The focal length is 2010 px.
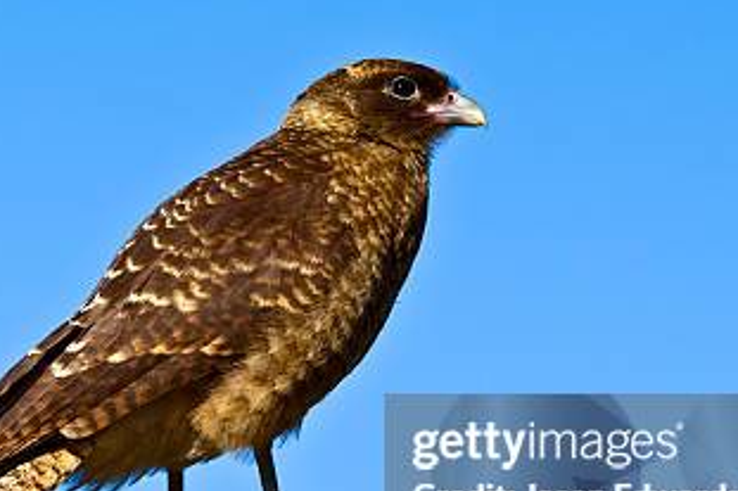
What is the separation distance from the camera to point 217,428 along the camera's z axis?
244 inches

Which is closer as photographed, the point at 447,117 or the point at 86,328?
the point at 86,328

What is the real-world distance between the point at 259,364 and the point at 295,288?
0.27 m

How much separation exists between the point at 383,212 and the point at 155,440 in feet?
4.00

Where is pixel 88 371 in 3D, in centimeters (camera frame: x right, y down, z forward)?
(-82, 37, 586)

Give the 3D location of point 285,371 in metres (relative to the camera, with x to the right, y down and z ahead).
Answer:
(-0.26, 0.39, 6.26)

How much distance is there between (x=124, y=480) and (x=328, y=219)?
1.08 metres

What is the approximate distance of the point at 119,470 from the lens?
6179 millimetres

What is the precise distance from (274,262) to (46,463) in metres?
1.04

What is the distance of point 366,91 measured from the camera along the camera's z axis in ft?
24.6

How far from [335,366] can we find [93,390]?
37.2 inches

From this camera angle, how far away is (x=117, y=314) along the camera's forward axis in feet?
20.0

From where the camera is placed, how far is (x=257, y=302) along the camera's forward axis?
6.20 m

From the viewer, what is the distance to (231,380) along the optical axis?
6.15 metres

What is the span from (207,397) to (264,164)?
98cm

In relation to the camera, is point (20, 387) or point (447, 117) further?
point (447, 117)

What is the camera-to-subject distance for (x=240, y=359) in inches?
243

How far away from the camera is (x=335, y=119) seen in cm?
740

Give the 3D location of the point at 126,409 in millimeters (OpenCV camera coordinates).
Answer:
(-710, 480, 5868)

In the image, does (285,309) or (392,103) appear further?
(392,103)

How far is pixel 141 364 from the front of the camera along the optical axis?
5940 mm
